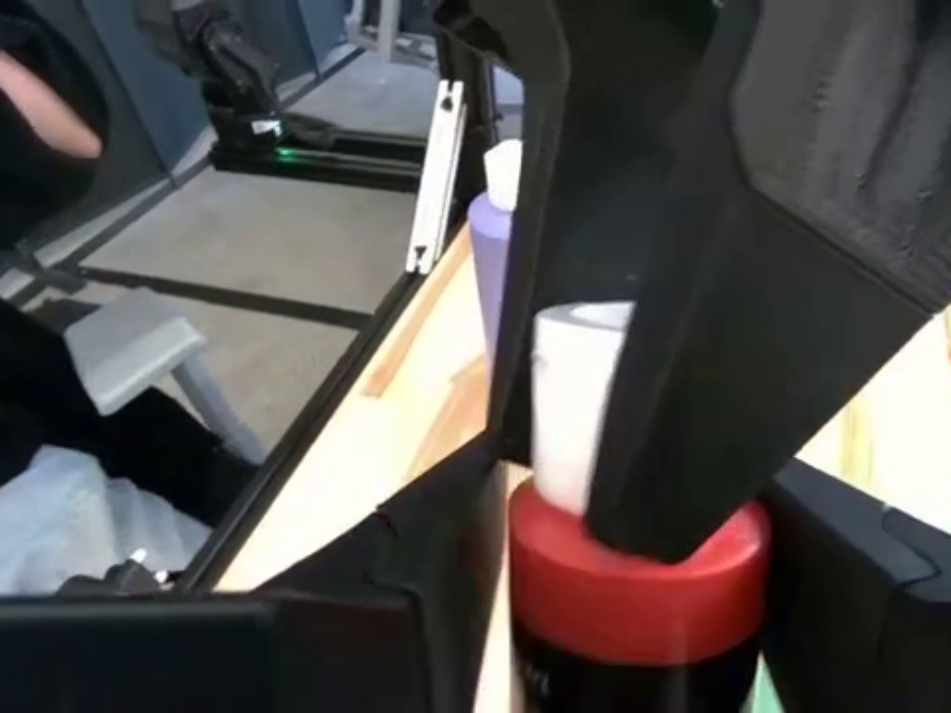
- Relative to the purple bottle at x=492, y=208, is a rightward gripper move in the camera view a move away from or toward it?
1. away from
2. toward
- 1
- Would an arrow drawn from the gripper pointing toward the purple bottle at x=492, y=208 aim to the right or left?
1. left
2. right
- 1
